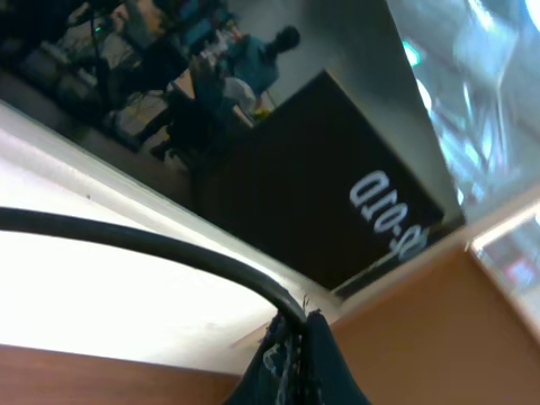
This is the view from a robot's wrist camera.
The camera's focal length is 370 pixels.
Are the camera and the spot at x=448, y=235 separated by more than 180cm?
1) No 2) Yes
1) No
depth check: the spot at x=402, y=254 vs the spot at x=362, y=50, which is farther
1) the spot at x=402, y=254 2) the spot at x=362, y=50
1) the spot at x=402, y=254
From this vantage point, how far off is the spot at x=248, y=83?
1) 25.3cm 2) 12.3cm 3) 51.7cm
3) 51.7cm
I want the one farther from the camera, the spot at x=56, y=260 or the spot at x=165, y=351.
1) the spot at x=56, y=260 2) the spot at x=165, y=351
2) the spot at x=165, y=351
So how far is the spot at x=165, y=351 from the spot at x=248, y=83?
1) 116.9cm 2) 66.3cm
2) 66.3cm
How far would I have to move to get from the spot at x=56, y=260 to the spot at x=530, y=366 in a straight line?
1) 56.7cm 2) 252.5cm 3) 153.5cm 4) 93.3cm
4) 93.3cm
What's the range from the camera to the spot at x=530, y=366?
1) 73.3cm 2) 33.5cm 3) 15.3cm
1) 73.3cm
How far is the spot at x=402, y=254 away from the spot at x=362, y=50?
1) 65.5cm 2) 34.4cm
1) 65.5cm
